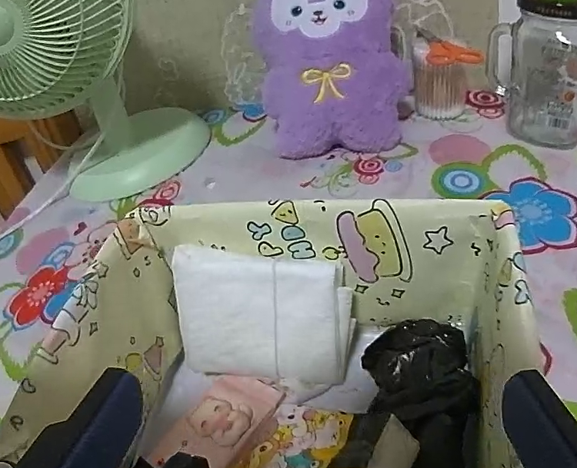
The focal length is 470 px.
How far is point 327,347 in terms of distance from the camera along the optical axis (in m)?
0.226

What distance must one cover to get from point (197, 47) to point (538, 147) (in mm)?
403

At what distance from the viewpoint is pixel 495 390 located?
0.527 feet

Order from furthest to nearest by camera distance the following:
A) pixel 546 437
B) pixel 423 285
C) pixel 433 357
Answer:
1. pixel 423 285
2. pixel 433 357
3. pixel 546 437

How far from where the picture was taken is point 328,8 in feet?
1.314

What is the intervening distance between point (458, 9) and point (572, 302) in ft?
1.155

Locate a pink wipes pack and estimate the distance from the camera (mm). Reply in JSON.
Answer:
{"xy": [218, 421], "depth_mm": 232}

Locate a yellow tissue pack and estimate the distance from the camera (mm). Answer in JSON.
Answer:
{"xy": [318, 467], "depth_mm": 168}

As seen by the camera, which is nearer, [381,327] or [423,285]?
[423,285]

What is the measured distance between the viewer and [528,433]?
0.093m

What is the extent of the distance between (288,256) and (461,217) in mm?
87

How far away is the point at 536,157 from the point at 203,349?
332mm

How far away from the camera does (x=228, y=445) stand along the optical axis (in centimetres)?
21.9

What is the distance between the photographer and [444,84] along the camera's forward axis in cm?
44.0

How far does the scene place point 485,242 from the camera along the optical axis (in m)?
0.209

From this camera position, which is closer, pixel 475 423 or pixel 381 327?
pixel 475 423

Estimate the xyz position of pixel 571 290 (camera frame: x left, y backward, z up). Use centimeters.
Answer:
(-18.4, -26.8, -3.7)

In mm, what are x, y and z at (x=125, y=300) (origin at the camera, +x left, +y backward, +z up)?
(86, -236, -34)

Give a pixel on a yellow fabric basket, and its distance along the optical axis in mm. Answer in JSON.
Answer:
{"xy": [510, 302], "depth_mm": 163}

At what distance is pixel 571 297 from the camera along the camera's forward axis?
265mm
